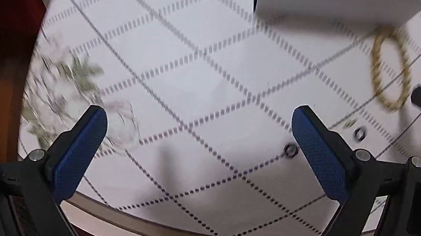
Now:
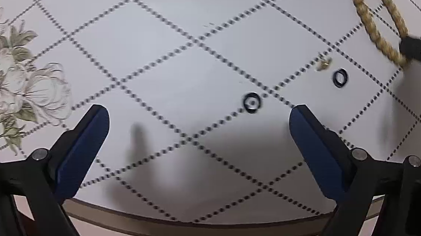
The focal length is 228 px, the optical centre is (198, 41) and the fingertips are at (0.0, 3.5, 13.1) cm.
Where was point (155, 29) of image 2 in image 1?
[219, 84]
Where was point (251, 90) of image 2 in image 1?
[292, 140]
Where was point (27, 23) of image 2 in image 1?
[91, 57]
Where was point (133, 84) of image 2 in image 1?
[199, 129]
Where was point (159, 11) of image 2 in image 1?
[224, 67]
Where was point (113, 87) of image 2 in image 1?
[181, 130]
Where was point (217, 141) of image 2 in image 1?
[259, 176]
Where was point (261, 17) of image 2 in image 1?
[308, 82]
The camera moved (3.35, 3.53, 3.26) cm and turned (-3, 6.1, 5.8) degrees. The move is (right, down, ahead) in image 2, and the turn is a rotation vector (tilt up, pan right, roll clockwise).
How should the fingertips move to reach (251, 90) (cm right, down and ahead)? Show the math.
In image 1: (292, 140)
Lens distortion: too large to triangulate
Depth ≈ 14.9 cm
Right of the camera ≈ 3.6 cm
Down from the camera ≈ 3.3 cm
From the fingertips = (right, down, depth) - fingertips = (3.6, 3.3, 14.9) - (0.0, 3.5, 13.1) = (3.6, -0.2, 1.8) cm
Would the fingertips close on that exact spot? no
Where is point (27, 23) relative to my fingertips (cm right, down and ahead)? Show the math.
In image 1: (91, 57)
Lens distortion: too large to triangulate
Depth ≈ 17.5 cm
Right of the camera ≈ -16.7 cm
Down from the camera ≈ -1.7 cm
From the fingertips = (right, down, depth) - fingertips = (-16.7, -1.7, 17.5) - (0.0, 3.5, 13.1) = (-16.7, -5.2, 4.4) cm
Would the fingertips close on that exact spot? no
